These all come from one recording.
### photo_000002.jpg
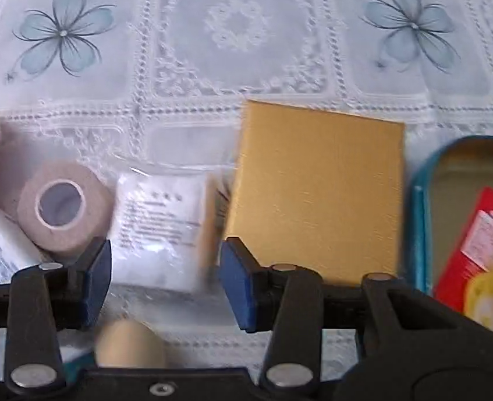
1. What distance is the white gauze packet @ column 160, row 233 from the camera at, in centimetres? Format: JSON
{"estimate_cm": 21.1}
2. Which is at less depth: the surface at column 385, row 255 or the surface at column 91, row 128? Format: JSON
{"estimate": "surface at column 385, row 255"}
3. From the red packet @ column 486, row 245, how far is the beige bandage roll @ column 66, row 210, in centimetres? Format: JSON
{"estimate_cm": 24.7}
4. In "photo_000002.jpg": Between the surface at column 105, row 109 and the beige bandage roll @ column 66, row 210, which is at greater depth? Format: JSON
{"estimate": "surface at column 105, row 109"}
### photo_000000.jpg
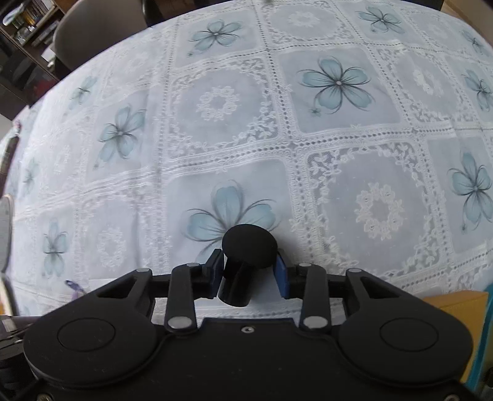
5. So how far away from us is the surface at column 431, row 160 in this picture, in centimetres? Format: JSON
{"estimate_cm": 16.7}
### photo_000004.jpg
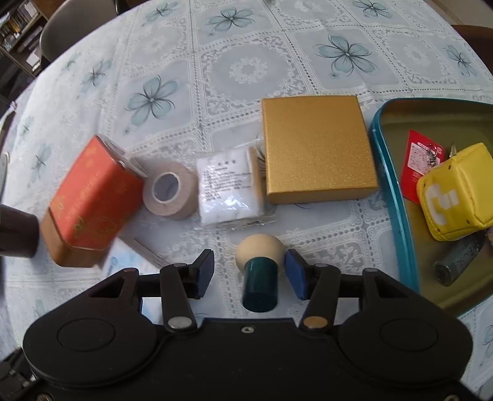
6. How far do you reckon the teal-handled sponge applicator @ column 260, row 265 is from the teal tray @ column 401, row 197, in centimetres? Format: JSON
{"estimate_cm": 12.0}
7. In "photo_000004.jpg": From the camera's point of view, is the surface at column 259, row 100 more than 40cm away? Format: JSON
{"estimate": false}
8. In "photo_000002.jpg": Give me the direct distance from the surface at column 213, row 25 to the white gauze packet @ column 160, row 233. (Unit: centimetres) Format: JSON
{"estimate_cm": 15.2}
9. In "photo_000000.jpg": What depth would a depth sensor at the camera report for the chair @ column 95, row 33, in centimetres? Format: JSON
{"estimate_cm": 57.7}
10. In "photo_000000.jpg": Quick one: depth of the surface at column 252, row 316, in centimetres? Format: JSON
{"estimate_cm": 16.6}
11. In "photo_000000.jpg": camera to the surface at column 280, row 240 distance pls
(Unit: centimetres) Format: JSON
{"estimate_cm": 17.8}
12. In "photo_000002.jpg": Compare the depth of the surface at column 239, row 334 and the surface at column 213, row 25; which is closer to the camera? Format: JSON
{"estimate": "surface at column 239, row 334"}
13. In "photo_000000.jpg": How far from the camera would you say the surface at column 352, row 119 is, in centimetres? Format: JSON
{"estimate_cm": 19.1}
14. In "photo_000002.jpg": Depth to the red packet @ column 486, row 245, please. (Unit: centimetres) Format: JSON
{"estimate_cm": 24.1}
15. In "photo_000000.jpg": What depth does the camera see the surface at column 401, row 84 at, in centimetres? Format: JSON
{"estimate_cm": 19.2}
